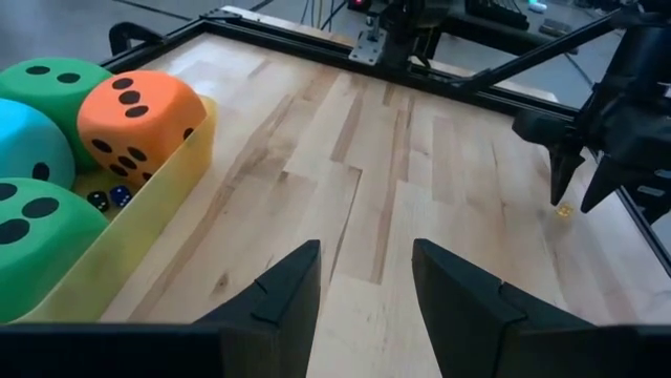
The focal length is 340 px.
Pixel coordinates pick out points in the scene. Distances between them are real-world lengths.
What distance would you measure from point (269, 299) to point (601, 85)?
44.6cm

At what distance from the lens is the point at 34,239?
183 mm

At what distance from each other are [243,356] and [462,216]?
1.240 ft

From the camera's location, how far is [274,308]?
0.06 m

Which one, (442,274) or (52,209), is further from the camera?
(52,209)

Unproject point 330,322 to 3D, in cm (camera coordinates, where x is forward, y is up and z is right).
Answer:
(26.6, -10.3, -0.6)

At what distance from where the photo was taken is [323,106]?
515 millimetres

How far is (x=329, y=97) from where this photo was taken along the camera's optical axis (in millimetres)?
538

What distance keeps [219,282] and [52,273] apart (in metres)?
0.11

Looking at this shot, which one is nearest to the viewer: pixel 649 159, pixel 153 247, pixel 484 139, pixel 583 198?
pixel 153 247

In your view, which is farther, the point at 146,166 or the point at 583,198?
the point at 583,198

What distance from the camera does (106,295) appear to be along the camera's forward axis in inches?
9.28

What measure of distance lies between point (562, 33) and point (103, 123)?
106.0cm

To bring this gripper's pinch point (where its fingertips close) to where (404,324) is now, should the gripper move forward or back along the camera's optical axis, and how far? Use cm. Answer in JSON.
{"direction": "forward", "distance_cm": 16.6}

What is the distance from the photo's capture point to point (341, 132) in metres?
0.47

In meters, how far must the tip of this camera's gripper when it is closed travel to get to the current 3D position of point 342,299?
0.19

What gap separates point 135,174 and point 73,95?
82 millimetres

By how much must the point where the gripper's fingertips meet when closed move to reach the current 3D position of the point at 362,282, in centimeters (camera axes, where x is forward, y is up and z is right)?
(18.9, -6.1, 1.1)

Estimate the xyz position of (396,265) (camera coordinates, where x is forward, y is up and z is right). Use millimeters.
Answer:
(320, -69, 55)

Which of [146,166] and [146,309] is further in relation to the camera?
[146,166]

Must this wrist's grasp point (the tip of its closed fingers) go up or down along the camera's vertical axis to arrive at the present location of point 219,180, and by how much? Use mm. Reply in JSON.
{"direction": "up", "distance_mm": 32}

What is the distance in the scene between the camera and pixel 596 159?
0.55m

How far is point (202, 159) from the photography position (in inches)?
13.69

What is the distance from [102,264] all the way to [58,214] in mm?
41

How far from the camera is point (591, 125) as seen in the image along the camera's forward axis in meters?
0.37

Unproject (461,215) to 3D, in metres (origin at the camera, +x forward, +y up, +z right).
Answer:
(0.388, -0.027, 0.141)

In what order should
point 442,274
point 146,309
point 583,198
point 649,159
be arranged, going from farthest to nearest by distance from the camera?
1. point 583,198
2. point 649,159
3. point 146,309
4. point 442,274
